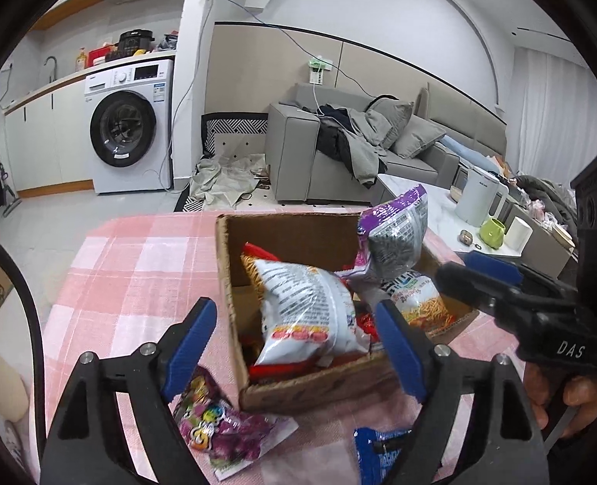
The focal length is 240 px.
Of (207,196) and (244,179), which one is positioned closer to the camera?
(207,196)

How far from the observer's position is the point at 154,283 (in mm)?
307

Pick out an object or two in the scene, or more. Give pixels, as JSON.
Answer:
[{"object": "blue packet", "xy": [380, 458]}, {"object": "purple candy bag", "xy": [225, 427]}, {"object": "brown cardboard box", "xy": [303, 396]}]

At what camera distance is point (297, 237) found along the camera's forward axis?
0.932 feet

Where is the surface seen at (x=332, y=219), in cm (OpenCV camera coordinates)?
(4.1, -2.8, 28.4)

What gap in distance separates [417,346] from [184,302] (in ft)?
0.99

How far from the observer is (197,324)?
0.288ft

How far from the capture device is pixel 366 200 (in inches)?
73.82

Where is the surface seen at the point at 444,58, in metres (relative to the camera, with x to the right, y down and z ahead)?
(2.044, -2.548, 2.047)

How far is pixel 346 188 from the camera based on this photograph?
176.4cm

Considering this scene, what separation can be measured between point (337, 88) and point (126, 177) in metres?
2.20

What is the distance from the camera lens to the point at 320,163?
5.244 feet

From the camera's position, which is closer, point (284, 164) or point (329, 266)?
point (329, 266)

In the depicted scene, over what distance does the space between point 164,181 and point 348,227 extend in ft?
5.80

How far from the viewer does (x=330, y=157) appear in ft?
5.19

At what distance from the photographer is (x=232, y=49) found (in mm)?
1721

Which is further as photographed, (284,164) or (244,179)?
(244,179)

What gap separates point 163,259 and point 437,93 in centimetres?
349.4
